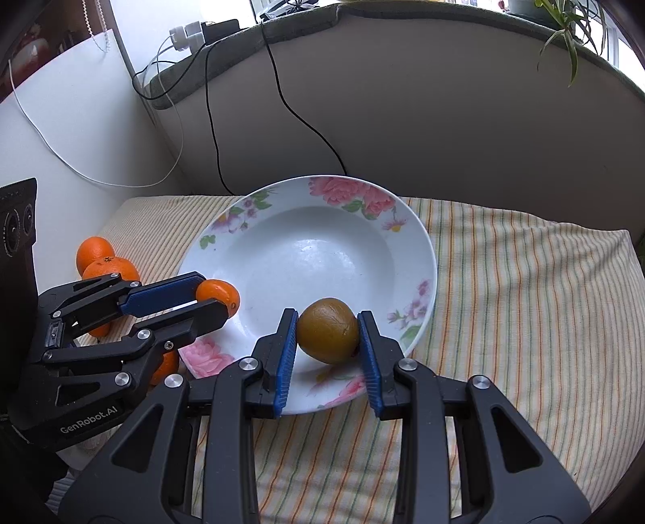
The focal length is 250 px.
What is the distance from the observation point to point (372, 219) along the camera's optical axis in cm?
17.3

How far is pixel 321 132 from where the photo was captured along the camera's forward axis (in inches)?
13.98

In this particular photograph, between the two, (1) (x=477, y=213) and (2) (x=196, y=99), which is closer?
(1) (x=477, y=213)

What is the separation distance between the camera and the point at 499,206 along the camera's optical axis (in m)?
0.350

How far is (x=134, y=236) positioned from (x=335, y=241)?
0.976 ft

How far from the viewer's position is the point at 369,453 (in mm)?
99

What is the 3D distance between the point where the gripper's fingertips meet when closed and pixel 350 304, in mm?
29

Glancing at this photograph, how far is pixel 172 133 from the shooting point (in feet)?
1.382

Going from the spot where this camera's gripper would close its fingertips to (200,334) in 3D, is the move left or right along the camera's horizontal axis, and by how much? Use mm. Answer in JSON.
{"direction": "left", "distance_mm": 67}

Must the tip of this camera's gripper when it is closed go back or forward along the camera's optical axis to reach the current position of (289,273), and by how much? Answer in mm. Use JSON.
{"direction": "forward", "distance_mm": 50}

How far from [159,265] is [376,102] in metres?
0.341

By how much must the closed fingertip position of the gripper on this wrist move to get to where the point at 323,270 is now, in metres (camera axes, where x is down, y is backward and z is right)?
(-0.025, -0.046, -0.002)

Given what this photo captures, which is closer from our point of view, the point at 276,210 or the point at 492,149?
the point at 276,210

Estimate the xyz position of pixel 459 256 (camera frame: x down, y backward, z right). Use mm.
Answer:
(2, -160, 97)

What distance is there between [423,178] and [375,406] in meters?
0.375

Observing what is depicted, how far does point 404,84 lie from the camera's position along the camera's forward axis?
257 millimetres

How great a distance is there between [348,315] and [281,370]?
0.145 ft

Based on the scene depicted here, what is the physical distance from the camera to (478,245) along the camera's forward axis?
0.159 metres

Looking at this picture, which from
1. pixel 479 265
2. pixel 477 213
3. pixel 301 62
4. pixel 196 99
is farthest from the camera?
pixel 196 99

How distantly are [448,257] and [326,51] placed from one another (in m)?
0.296

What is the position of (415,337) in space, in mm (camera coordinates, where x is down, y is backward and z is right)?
(39, -106, 42)

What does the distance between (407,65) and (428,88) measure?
0.138 feet

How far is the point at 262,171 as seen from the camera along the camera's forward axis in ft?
1.483

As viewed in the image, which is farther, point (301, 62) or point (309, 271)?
point (301, 62)

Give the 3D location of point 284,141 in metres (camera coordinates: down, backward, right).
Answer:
(-0.192, -0.384, -0.068)

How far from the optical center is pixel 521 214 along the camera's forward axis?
0.162m

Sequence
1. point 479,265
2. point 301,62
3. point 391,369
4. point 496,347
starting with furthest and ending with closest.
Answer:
1. point 301,62
2. point 479,265
3. point 496,347
4. point 391,369
